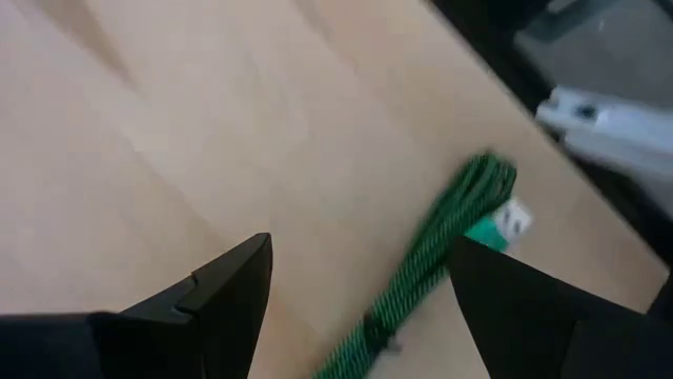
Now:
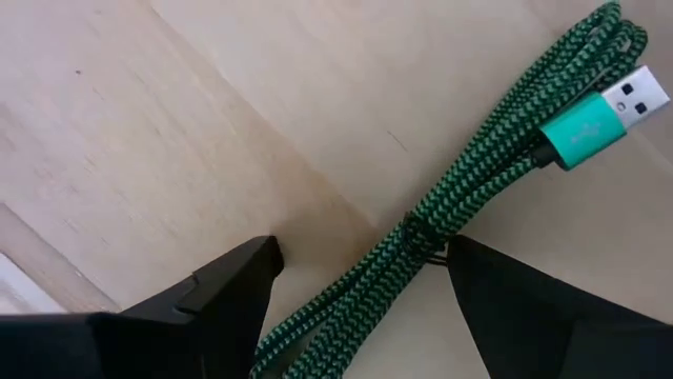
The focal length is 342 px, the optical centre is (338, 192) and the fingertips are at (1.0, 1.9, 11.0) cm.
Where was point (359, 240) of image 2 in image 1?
[310, 354]
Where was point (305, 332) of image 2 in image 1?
out of view
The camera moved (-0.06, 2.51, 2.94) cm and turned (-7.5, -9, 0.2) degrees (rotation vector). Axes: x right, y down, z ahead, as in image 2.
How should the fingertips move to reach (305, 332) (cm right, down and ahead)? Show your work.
Match in image 1: out of view, so can't triangulate
Depth by eye ≈ 10.4 cm
Right of the camera = (x - centre x) · depth / focal length = (305 - 338) · 10.4 / 342 = -1.0 cm
Down from the camera = (y - centre y) · depth / focal length = (332 - 192) · 10.4 / 342 = 4.3 cm
From the fingertips = (right, down, depth) - fingertips = (-1.0, 4.3, 10.4) - (1.0, 1.9, 11.0) = (-2.0, 2.4, -0.6) cm
Between the fingers? no
